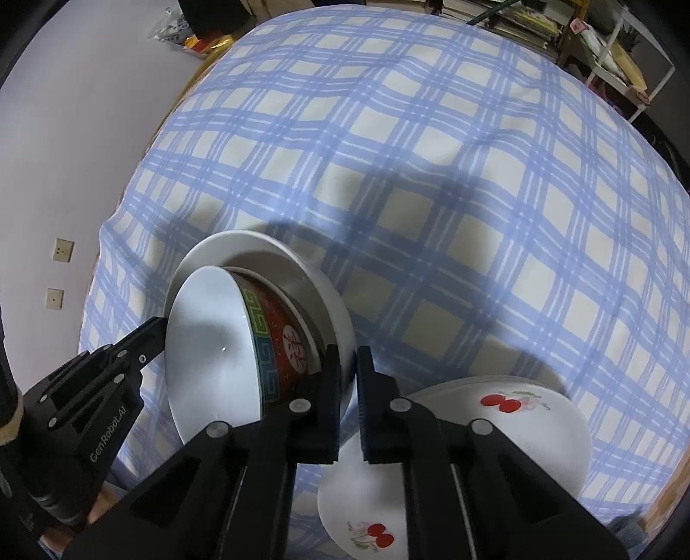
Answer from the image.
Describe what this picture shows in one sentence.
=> Black gripper jaws reach over a table with a blue and white checked cloth, where nested bowls and white plates with cherry designs are set out.
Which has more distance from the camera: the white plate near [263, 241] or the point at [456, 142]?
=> the point at [456, 142]
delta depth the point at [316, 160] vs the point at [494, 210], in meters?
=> roughly 0.030 m
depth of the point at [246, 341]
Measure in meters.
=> roughly 0.144 m
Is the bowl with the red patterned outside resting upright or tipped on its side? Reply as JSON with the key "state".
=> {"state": "tipped on its side"}
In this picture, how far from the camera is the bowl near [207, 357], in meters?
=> roughly 0.146 m
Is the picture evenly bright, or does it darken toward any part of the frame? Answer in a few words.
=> Darker toward the corners
